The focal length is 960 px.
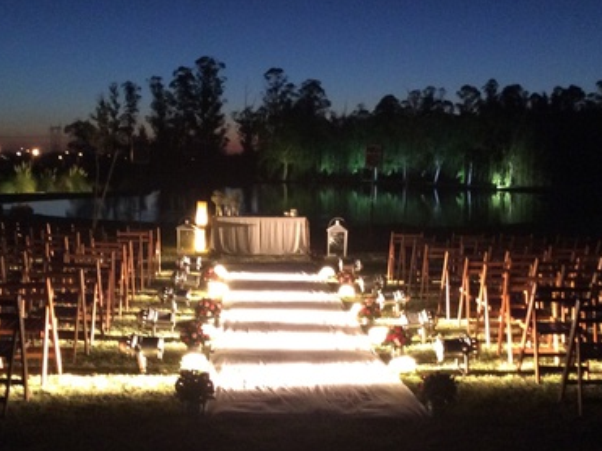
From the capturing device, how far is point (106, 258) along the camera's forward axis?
13447mm

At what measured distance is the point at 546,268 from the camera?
11788 mm

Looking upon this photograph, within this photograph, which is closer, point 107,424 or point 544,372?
point 107,424

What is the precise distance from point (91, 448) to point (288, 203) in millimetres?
48095

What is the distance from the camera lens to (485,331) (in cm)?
1114

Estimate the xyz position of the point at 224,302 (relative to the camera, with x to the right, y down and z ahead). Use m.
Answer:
(-1.15, 1.16, 14.44)

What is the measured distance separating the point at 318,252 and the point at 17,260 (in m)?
10.7

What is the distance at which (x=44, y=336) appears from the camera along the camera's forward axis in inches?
338

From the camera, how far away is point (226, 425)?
726 cm

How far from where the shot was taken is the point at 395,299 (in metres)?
13.4

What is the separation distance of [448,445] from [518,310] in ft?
14.2

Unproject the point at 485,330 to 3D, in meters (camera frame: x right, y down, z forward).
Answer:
(2.15, 1.21, 11.14)

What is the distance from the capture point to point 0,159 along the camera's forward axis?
76072 millimetres

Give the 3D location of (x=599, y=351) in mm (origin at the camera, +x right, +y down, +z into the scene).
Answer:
(2524, 1063, 8119)

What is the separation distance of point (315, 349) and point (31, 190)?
132 feet

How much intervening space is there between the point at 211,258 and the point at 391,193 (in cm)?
5387

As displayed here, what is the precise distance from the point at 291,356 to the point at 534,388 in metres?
2.64

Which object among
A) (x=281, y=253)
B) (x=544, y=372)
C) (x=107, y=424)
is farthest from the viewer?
(x=281, y=253)

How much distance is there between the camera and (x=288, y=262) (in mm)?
21209

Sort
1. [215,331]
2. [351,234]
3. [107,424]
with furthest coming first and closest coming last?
[351,234] → [215,331] → [107,424]

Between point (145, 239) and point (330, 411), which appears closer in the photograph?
point (330, 411)

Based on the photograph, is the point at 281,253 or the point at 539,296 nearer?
the point at 539,296

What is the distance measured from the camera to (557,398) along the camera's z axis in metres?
8.37
